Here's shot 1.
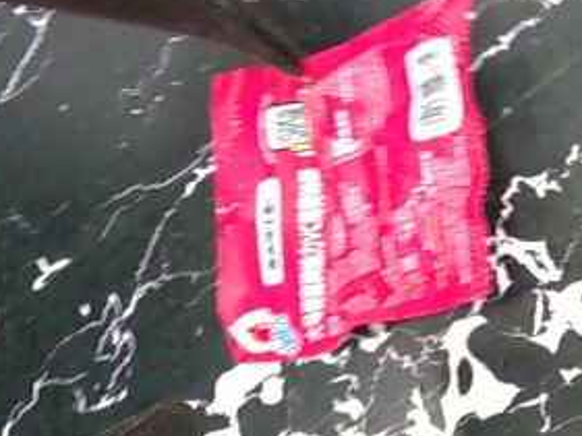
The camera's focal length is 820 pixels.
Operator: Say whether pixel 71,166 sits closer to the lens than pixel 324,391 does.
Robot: nope
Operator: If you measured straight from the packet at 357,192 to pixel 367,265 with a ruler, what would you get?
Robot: 0.018m
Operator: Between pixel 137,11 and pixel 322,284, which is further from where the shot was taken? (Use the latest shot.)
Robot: pixel 322,284
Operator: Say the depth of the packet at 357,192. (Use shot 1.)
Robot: 0.206m
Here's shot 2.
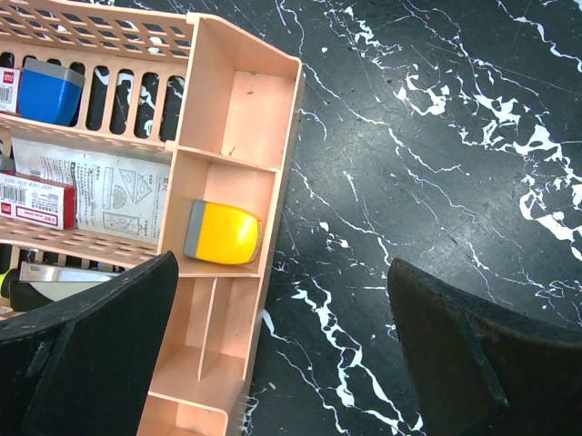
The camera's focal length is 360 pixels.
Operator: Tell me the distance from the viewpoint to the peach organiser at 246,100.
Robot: 0.301m
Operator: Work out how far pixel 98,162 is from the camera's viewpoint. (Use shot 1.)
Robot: 0.283m
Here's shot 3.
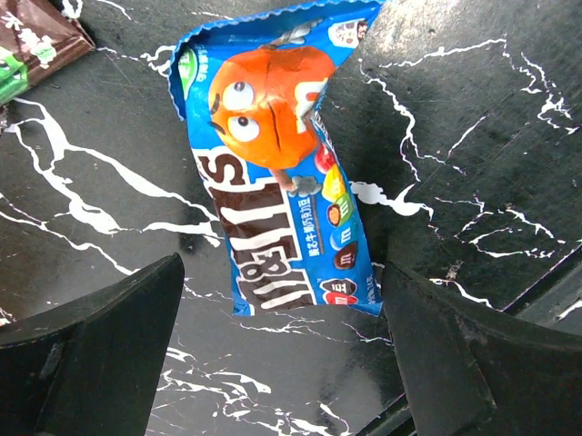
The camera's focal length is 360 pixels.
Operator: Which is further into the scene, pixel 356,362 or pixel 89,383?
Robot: pixel 356,362
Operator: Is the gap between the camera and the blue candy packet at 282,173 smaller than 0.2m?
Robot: yep
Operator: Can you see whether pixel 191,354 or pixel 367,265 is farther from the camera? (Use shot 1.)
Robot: pixel 191,354
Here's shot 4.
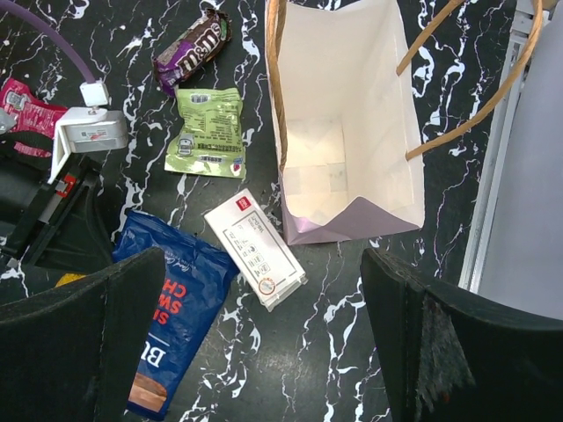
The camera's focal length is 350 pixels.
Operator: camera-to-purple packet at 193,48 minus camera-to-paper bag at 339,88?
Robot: 0.055m
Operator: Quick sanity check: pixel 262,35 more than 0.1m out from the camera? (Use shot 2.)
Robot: yep
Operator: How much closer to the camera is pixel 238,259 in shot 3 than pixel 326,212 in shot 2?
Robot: 0.184m
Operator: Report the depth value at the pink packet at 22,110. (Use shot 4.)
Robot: 0.389m
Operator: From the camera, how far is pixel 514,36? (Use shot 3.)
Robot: 0.104m
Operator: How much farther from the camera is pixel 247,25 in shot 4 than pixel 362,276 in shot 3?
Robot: 0.305m
